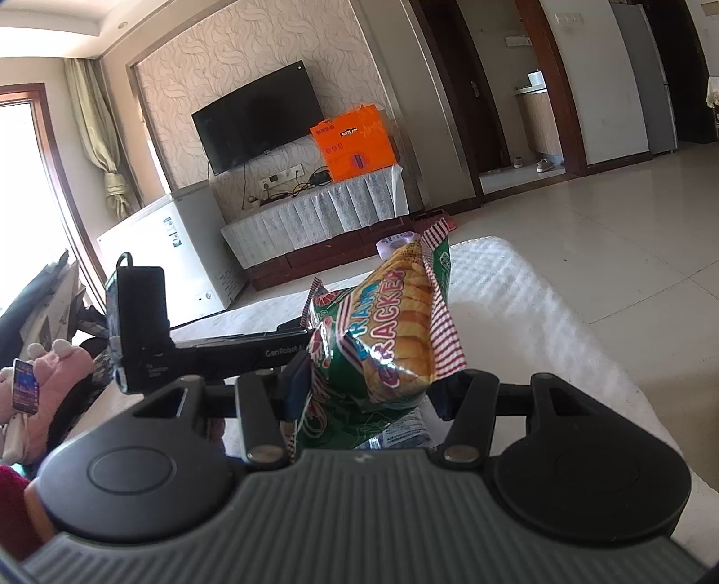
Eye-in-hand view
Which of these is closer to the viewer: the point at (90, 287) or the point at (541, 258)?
point at (541, 258)

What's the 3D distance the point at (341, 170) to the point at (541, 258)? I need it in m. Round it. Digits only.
1.2

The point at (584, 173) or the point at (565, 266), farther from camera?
point at (584, 173)

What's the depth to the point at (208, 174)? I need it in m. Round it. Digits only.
2.3

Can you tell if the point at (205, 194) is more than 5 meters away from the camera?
no

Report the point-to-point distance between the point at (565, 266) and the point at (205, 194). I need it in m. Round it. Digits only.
2.3

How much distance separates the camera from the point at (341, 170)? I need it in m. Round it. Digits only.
1.9

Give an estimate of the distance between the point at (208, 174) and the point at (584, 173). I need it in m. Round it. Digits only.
3.0

